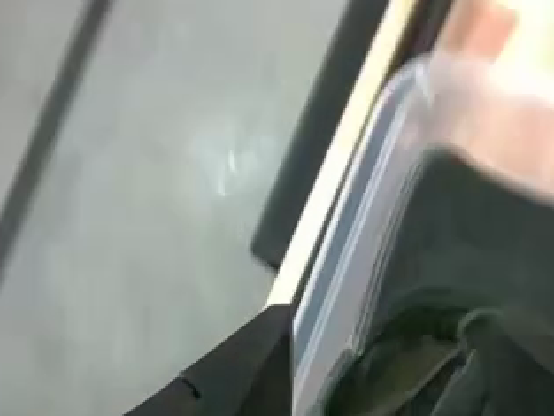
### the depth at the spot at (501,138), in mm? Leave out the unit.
366

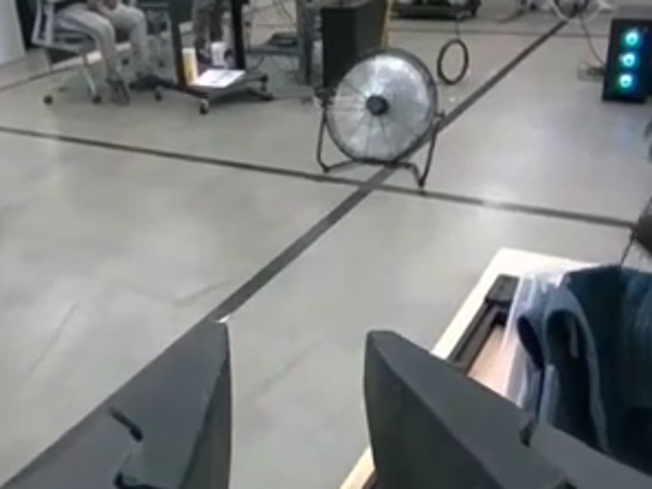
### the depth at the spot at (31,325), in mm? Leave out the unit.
2390

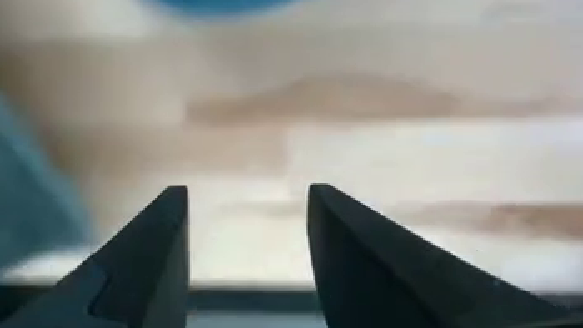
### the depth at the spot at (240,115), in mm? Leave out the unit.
246

